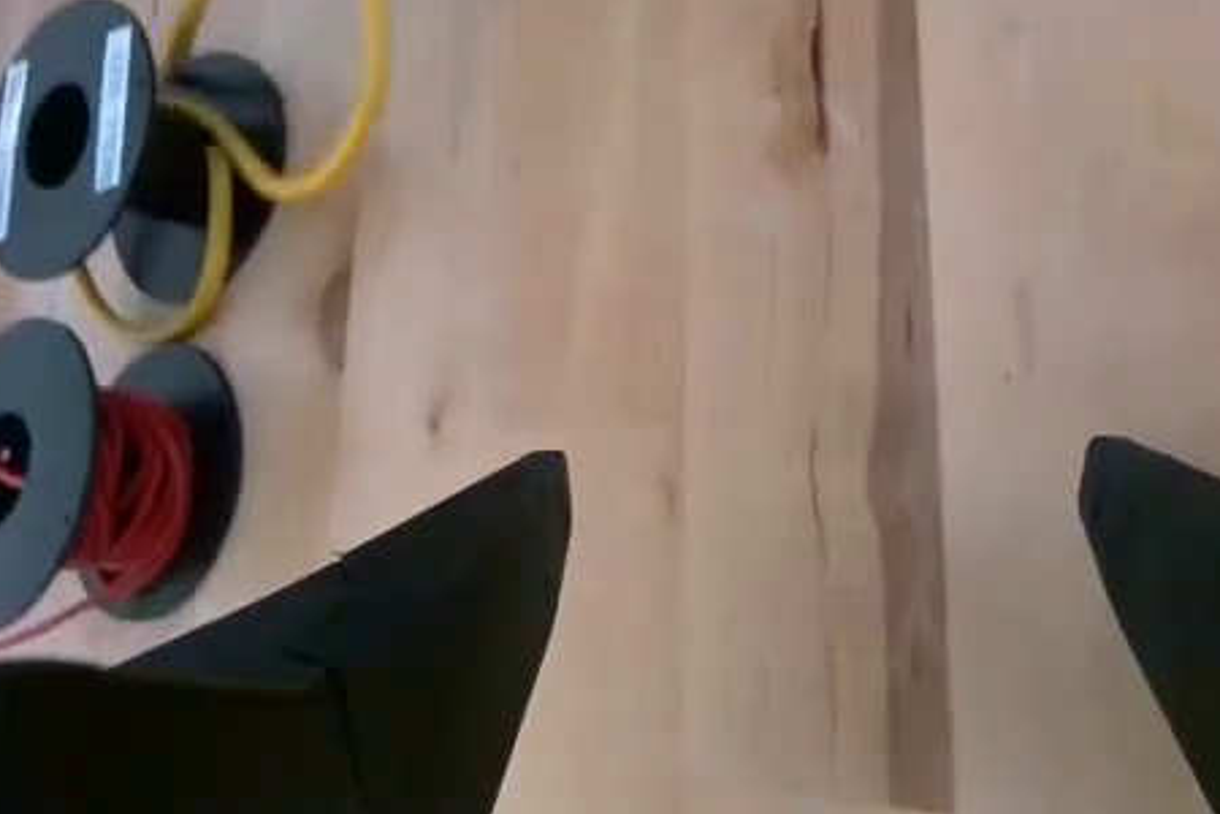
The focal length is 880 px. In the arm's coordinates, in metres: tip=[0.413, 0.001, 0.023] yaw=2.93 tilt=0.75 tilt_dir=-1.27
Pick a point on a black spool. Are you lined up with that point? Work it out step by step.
Black spool: at (90, 156)
Where the gripper would land, going straight down: (883, 510)
Gap right in the picture ≈ -0.165 m
Gap up in the picture ≈ 0.080 m
Picture right, in the arm's axes = (cos(yaw), sin(yaw)) = (cos(2.93), sin(2.93)) = (-0.978, 0.210)
Picture up, in the arm's axes = (-sin(yaw), cos(yaw)) = (-0.210, -0.978)
Move = gap right · picture right + gap up · picture up = -0.165 · (-0.978, 0.210) + 0.080 · (-0.210, -0.978) = (0.145, -0.113) m
New position = tip + move = (0.413, 0.001) + (0.145, -0.113) = (0.558, -0.112) m
Distance to move = √(0.145² + (-0.113)²) = 0.184 m
Lined up (within 0.02 m)? 0.184 ≥ 0.02, so no
